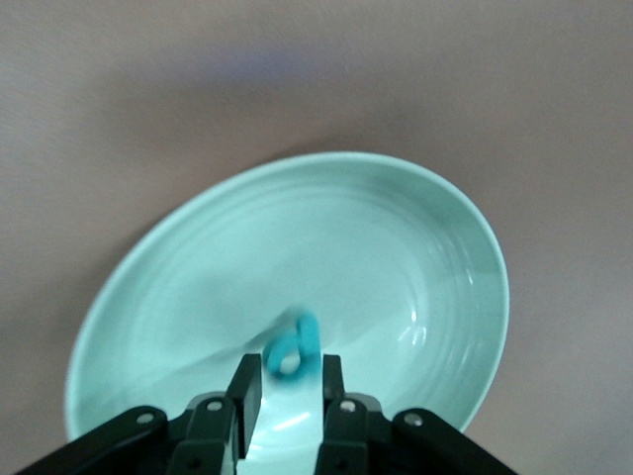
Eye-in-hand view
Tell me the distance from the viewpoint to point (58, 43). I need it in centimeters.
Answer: Its depth is about 12.1 centimeters.
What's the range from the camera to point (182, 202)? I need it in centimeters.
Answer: Maybe 14.9 centimeters.
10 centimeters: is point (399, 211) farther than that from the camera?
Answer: Yes
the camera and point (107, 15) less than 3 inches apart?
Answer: No
